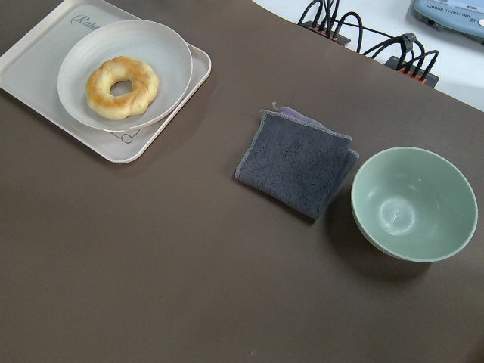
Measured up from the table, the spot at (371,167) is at 4.8 centimeters.
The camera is 42.9 centimeters above the table.
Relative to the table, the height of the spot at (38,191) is 0.0 centimeters.
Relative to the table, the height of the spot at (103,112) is 2.6 centimeters.
